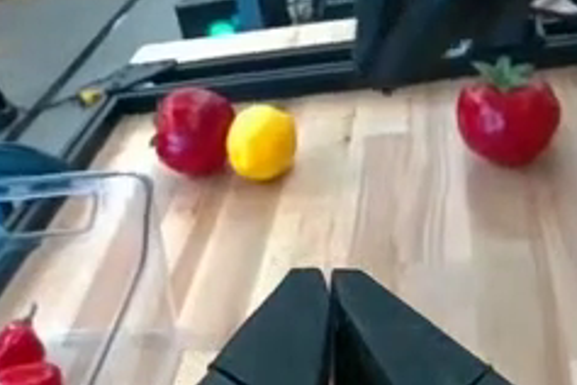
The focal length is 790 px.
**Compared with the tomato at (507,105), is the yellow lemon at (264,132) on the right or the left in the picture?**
left

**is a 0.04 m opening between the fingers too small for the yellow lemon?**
Yes.

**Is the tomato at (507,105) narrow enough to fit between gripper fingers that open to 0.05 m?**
No.

